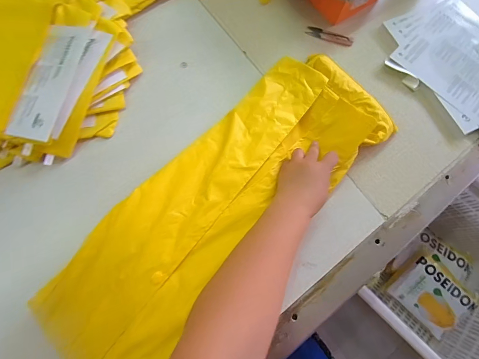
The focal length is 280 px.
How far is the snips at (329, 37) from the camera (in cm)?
59.6
